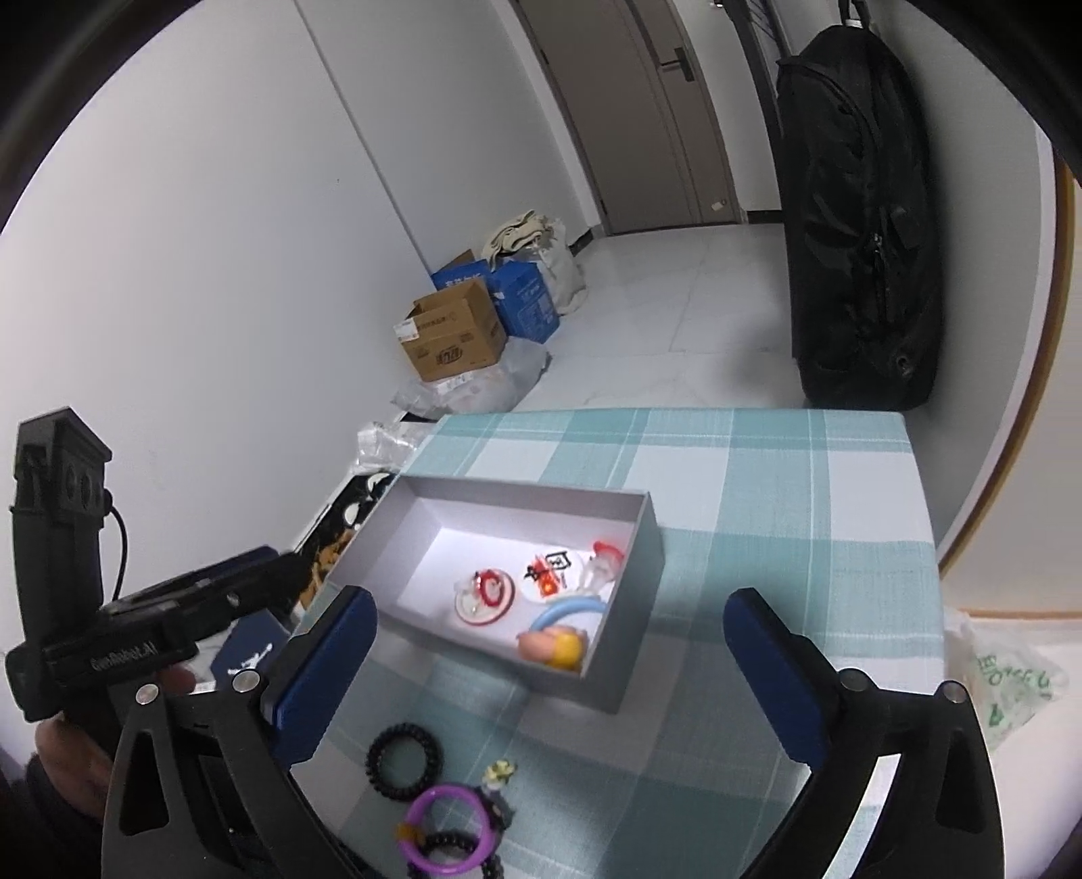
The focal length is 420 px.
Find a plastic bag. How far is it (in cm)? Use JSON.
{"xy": [494, 389], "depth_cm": 113.3}
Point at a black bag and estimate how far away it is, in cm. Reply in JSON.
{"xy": [862, 236], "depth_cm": 24.0}
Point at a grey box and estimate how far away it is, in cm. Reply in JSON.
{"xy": [426, 520], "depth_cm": 30.6}
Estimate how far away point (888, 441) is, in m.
0.223
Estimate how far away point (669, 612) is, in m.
0.212
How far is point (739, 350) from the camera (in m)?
1.057
